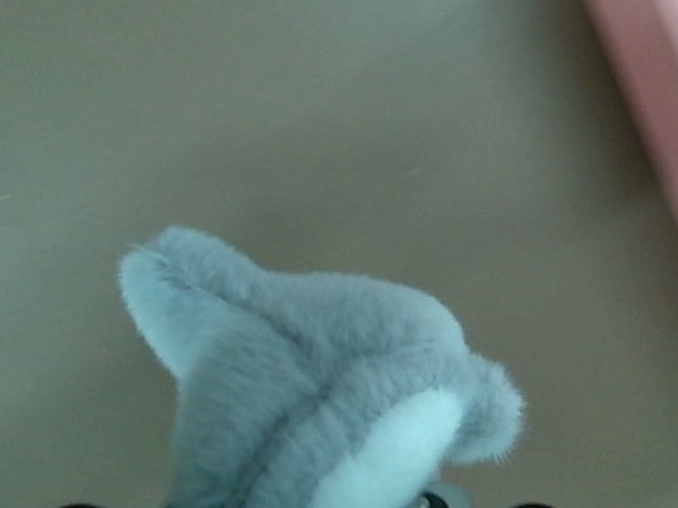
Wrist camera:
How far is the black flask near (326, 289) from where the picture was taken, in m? not found
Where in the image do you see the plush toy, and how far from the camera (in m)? (313, 402), 0.126 meters
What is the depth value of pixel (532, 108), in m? about 0.351 meters
